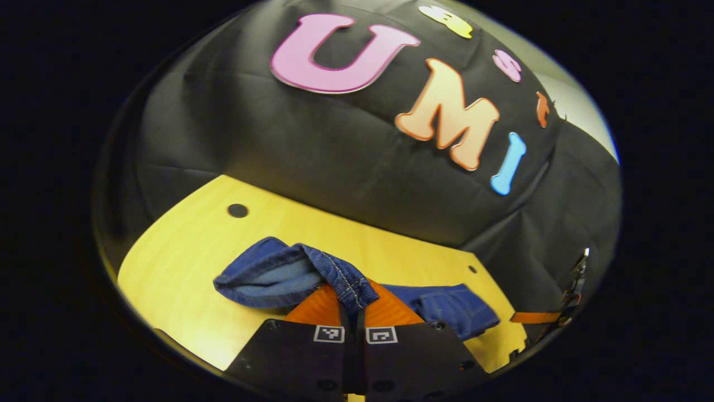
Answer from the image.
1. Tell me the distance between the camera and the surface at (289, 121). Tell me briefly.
Roughly 0.364 meters.
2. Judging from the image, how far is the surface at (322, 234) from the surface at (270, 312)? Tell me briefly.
Best guess: 0.257 meters.
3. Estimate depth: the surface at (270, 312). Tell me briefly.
The surface at (270, 312) sits about 0.194 meters away.
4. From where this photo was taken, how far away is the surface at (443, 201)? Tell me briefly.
Somewhere near 0.521 meters.
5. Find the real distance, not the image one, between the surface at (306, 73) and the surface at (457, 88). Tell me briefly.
Roughly 0.376 meters in a straight line.
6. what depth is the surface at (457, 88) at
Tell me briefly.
Approximately 0.308 meters.
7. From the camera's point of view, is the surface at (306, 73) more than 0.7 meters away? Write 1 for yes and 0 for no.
0
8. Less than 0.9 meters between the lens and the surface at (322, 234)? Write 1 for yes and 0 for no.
1
